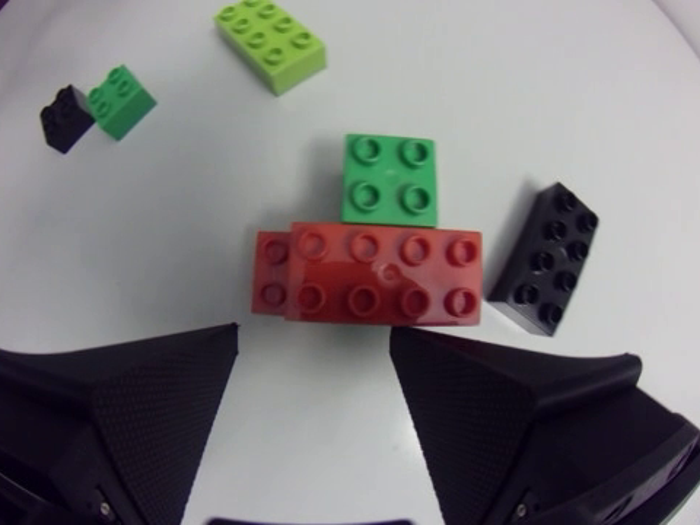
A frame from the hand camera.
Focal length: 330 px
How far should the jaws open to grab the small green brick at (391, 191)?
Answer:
Close to 3 centimetres.
